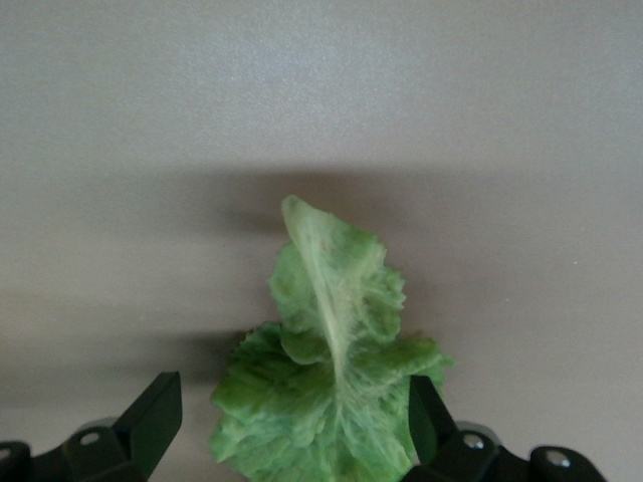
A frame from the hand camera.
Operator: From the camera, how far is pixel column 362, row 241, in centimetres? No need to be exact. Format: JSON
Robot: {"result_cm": 16}
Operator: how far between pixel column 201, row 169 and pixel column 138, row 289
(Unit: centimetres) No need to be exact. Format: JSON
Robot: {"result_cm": 7}
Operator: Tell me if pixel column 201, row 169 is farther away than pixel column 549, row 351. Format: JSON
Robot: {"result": false}
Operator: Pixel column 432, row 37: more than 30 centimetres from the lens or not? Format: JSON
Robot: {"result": false}
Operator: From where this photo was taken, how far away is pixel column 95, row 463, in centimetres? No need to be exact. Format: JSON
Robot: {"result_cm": 10}
